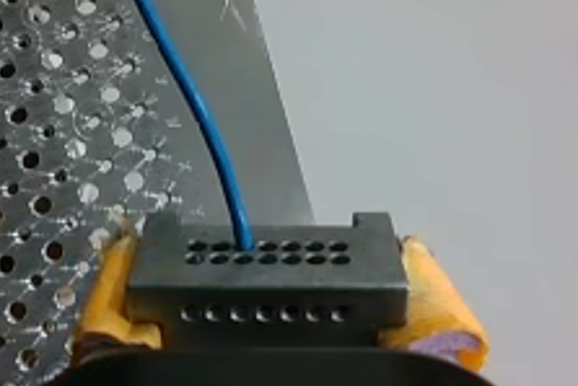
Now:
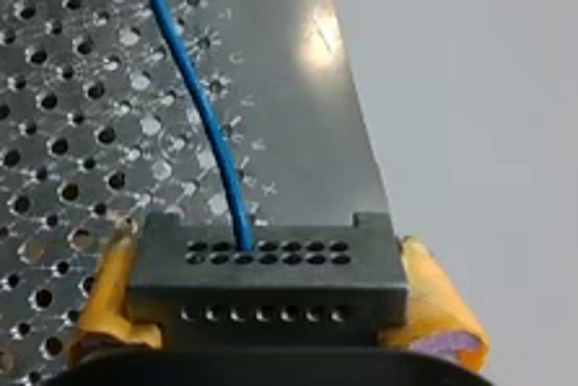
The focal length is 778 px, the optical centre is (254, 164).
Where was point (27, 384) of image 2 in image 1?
out of view
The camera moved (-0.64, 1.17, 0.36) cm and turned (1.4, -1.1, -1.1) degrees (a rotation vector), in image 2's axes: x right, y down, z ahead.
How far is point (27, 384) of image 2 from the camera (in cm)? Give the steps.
Match in image 1: out of view, so can't triangulate
Estimated depth ≈ 31.4 cm
